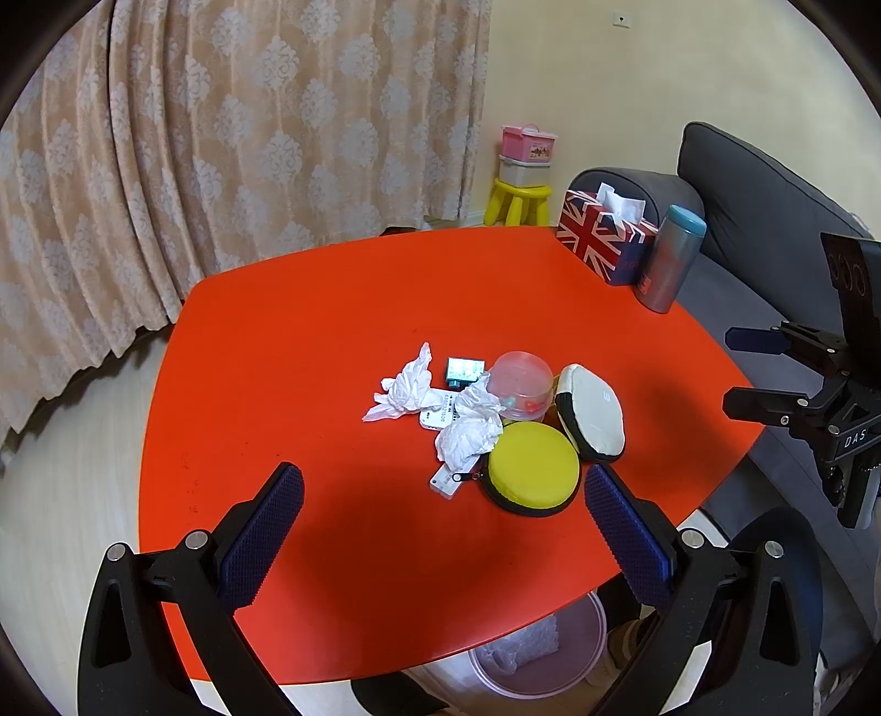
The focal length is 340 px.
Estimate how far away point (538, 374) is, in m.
0.267
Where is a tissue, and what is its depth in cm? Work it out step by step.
Position in the image: (469, 436)
Opposite edges: (451, 471), (489, 393)
Size in pixels = √((489 - 451)² + (471 - 393)²) = 87 px
Actual size ≈ 6.4 cm
Distance = focal length × actual size / size in pixels = 340 × 6.4 / 87 = 25.0 cm
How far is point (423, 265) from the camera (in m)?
0.455
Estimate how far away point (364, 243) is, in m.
0.492
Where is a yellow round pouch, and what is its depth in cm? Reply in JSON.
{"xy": [530, 476], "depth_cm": 22.5}
